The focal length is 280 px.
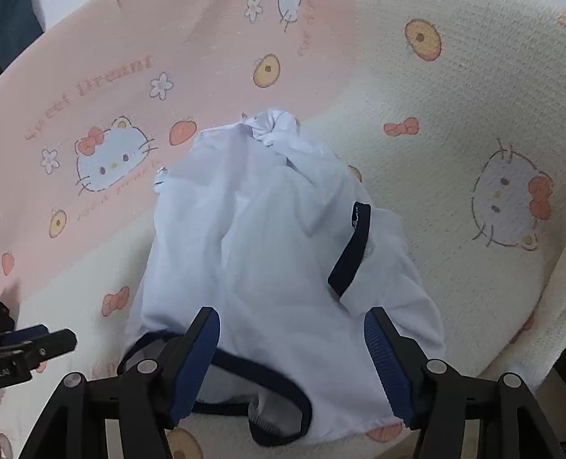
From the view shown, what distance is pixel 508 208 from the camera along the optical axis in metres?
0.249

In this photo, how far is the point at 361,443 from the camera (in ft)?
0.560

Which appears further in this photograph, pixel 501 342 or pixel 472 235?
pixel 472 235

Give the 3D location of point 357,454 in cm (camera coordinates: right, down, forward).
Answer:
(5.9, 18.5, 16.6)

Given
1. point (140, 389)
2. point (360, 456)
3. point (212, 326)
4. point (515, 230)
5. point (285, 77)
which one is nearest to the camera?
point (140, 389)

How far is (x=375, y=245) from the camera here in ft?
0.834

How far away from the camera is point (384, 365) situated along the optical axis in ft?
0.276

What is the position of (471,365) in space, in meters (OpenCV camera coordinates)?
(0.166, 0.120, 0.180)

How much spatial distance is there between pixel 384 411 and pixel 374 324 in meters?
0.146

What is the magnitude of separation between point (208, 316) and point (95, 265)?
16.51 inches

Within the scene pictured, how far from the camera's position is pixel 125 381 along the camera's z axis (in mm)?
62

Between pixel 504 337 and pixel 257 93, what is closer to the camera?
pixel 504 337

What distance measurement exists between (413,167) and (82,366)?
53.6 cm

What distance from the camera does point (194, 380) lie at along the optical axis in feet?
0.260

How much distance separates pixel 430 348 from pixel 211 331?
0.196 metres

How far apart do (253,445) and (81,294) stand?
0.369 meters

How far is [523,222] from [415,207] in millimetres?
142

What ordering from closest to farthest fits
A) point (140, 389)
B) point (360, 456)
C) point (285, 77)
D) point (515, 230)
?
point (140, 389) < point (360, 456) < point (515, 230) < point (285, 77)

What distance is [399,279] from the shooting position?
0.778 ft

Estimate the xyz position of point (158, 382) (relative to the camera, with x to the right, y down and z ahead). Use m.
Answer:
(-0.037, 0.045, 0.067)

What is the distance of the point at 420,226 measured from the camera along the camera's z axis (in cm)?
28.0

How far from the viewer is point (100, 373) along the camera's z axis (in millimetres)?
269

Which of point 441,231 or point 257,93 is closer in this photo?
point 441,231
